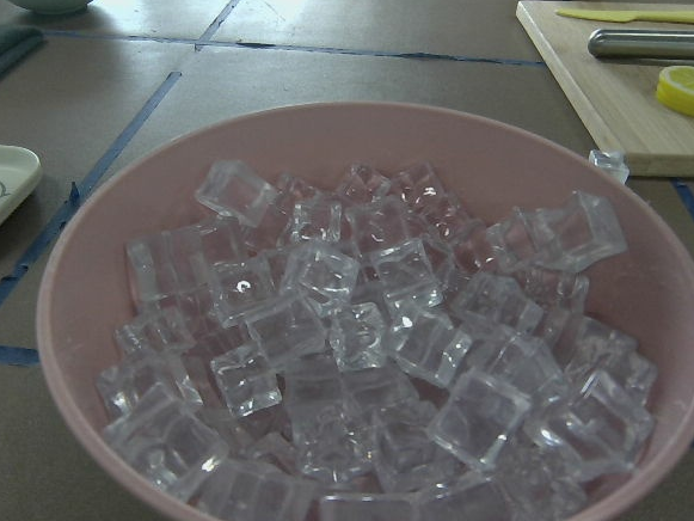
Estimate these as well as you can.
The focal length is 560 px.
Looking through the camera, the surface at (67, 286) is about 6.7in away.
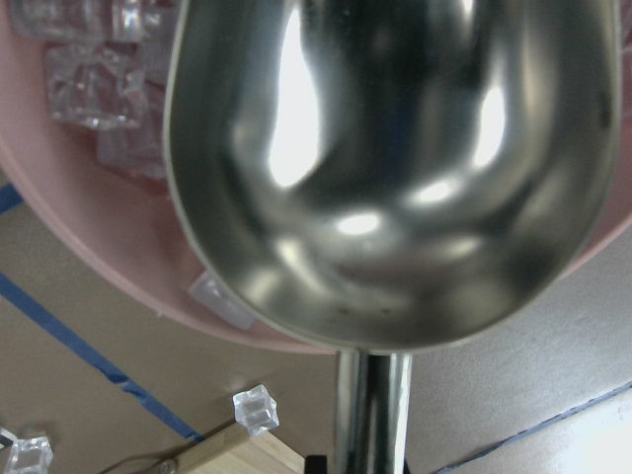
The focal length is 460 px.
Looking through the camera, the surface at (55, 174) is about 4.8in away.
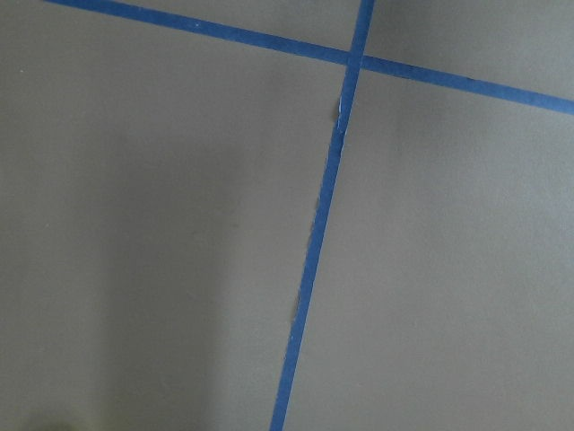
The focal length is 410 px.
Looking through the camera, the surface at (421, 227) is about 12.5in away.
